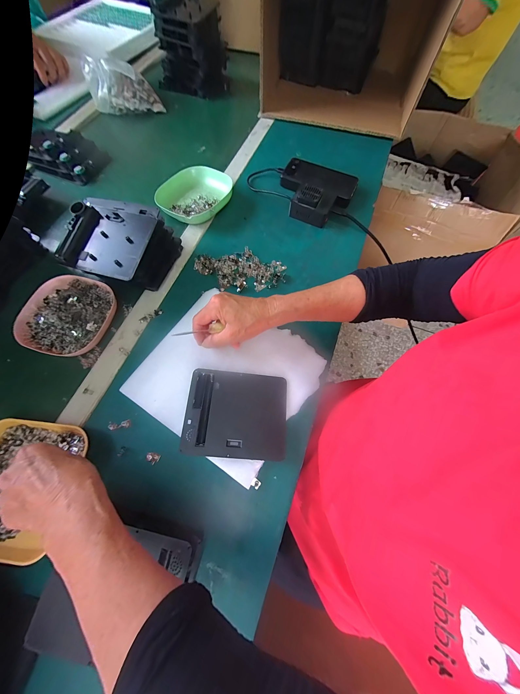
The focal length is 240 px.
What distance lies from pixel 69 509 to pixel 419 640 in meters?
0.27

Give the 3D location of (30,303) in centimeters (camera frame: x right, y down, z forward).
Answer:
(-37.0, -6.9, 38.6)

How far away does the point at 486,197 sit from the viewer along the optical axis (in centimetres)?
96.5

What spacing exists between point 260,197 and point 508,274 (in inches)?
17.26

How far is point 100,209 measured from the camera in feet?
1.23

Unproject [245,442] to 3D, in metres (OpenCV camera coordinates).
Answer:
(-0.020, 0.125, 0.315)

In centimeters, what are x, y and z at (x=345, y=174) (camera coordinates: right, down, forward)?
(18.4, -36.9, 51.4)

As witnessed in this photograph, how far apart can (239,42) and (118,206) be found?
829 mm

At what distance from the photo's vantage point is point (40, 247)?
0.45 metres

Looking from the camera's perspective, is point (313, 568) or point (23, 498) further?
point (313, 568)

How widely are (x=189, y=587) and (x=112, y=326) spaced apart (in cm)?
35.5

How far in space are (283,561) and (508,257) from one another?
0.45 m

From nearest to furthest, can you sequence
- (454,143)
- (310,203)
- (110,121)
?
(310,203) → (110,121) → (454,143)

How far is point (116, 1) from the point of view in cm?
74.0

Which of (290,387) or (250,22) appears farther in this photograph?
(250,22)

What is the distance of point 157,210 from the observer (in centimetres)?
37.3

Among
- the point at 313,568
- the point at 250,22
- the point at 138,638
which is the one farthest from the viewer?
the point at 250,22

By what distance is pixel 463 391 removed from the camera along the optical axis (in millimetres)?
197

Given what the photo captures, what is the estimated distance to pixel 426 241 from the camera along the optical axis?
794mm

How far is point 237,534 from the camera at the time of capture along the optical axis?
0.29 m

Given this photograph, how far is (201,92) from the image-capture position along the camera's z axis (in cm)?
63.5

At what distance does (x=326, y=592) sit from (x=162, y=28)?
114.1 cm

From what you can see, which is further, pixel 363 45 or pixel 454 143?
pixel 454 143
